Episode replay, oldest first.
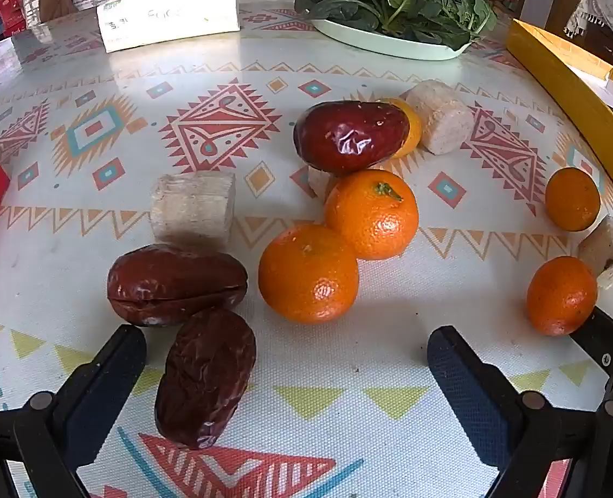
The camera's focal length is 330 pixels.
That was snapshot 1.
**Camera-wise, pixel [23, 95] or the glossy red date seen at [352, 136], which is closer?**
the glossy red date seen at [352, 136]

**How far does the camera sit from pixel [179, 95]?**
20.3 centimeters

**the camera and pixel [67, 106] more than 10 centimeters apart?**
yes

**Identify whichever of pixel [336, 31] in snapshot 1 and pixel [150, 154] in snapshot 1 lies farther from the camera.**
pixel [336, 31] in snapshot 1

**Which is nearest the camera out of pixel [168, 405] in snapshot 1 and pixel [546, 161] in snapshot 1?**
pixel [168, 405] in snapshot 1

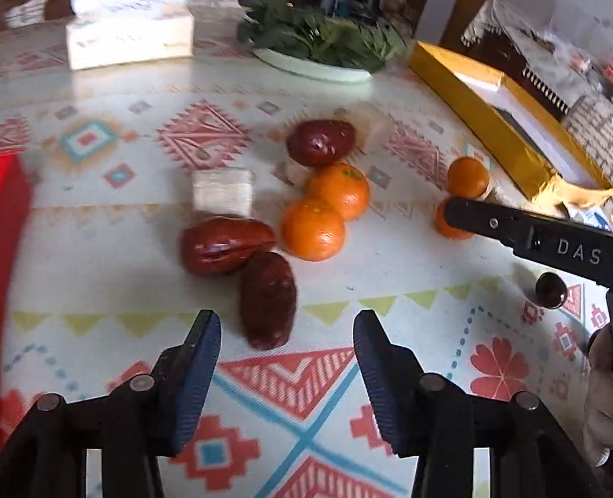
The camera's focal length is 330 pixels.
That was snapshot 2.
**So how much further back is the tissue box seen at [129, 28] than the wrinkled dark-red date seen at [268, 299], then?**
11.1 centimeters

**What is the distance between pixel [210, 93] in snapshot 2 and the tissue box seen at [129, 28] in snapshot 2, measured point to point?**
12.4 centimeters

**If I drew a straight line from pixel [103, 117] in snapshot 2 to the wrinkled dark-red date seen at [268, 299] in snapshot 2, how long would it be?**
21.3 centimeters

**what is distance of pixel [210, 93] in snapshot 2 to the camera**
27.1 centimeters

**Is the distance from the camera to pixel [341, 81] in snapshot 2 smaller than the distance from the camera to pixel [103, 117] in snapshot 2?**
no

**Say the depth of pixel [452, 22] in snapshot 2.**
208.4 centimeters

